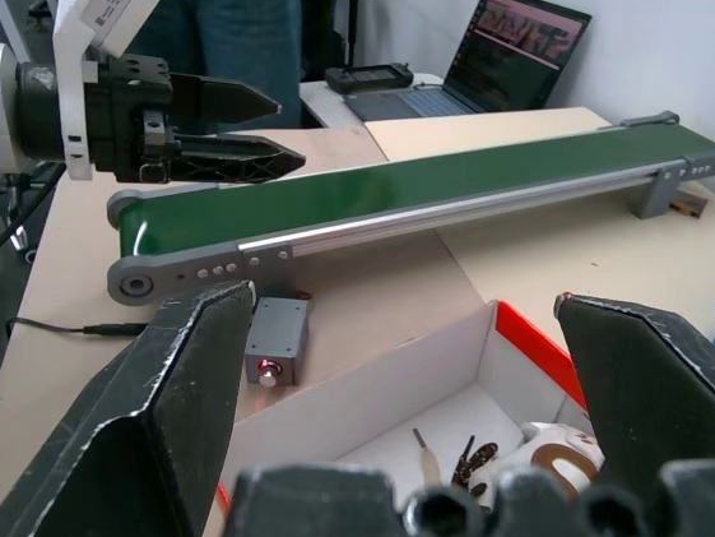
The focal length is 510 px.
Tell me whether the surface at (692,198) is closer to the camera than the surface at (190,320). No
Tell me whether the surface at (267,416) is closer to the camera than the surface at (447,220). Yes
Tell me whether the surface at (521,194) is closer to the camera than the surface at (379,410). No
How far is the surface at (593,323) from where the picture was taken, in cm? Around 8.9 cm
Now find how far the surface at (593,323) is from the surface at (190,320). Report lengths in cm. Around 6.9 cm
